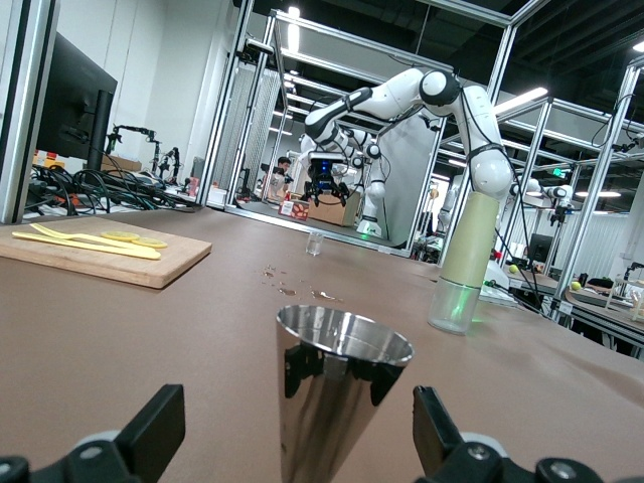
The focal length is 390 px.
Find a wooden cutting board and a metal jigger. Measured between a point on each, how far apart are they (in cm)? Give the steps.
Wooden cutting board: pixel (184, 252), depth ≈ 65.6 cm
Metal jigger: pixel (340, 361), depth ≈ 13.6 cm
Gap across the image ≈ 24.5 cm
Depth gap = 65.6 - 13.6 = 52.0 cm
Total distance = sqrt(gap across the image^2 + depth gap^2) = sqrt(24.5^2 + 52.0^2) = 57.5 cm
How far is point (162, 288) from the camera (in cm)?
48.6
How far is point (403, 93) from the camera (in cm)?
118.5
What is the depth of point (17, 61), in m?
0.52
